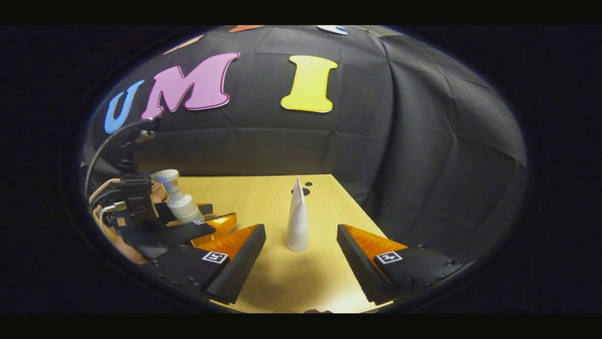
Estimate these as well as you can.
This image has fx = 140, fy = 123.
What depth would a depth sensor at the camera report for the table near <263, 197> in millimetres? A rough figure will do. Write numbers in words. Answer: Three hundred seventy-one millimetres.
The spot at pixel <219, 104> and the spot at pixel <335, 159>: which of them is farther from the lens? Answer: The spot at pixel <335, 159>.
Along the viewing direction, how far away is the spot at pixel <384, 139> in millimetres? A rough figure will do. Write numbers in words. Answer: Five hundred two millimetres.
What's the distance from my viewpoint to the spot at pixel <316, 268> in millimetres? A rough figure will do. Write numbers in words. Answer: One hundred eighty-four millimetres.
